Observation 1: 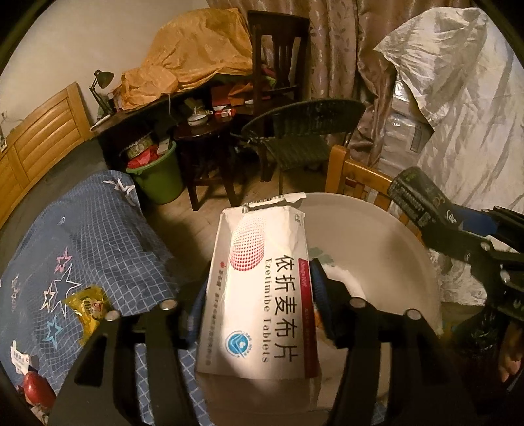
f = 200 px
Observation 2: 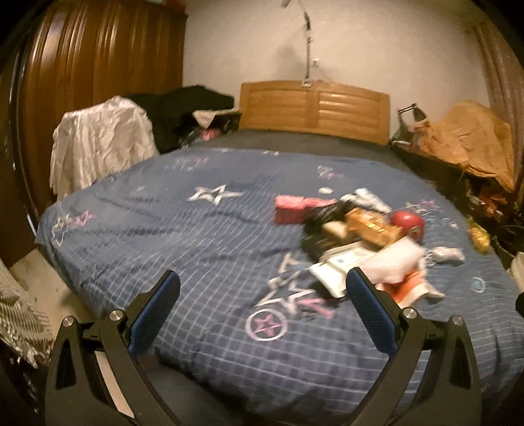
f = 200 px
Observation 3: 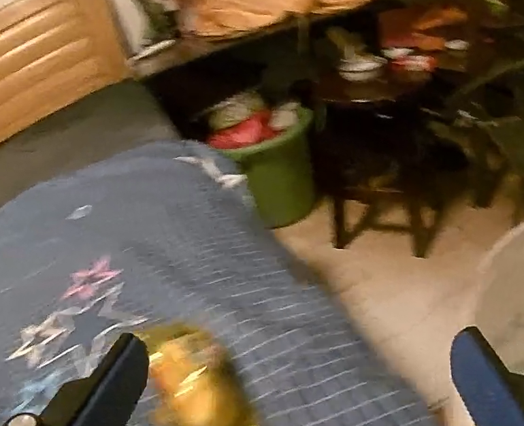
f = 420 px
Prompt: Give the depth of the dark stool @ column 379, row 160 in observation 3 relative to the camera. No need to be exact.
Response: About 1.23 meters.

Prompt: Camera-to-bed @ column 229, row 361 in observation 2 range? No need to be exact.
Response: About 0.16 meters.

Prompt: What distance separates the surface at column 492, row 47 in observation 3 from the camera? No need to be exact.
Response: About 0.99 meters.

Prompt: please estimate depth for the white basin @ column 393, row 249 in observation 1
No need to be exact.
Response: About 0.23 meters.

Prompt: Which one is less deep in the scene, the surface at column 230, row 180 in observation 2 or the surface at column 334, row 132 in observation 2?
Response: The surface at column 230, row 180 in observation 2.

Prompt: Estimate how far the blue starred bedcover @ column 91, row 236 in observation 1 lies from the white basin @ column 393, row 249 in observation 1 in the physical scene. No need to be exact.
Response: About 0.52 meters.

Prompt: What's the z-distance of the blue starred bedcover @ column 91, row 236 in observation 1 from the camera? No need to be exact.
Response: About 0.29 meters.

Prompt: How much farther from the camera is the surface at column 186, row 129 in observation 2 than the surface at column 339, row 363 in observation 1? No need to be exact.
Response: 1.39 meters.

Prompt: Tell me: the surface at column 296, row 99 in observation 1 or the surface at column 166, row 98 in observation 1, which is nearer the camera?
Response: The surface at column 166, row 98 in observation 1.

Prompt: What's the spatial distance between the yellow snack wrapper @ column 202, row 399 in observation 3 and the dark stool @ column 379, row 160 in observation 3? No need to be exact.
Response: About 1.12 meters.

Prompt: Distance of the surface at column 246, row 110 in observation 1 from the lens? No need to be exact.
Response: About 1.01 meters.

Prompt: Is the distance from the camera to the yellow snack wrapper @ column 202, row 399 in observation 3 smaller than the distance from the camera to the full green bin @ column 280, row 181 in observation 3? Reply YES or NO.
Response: YES.

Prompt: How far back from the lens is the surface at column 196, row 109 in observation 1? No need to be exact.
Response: About 1.05 meters.

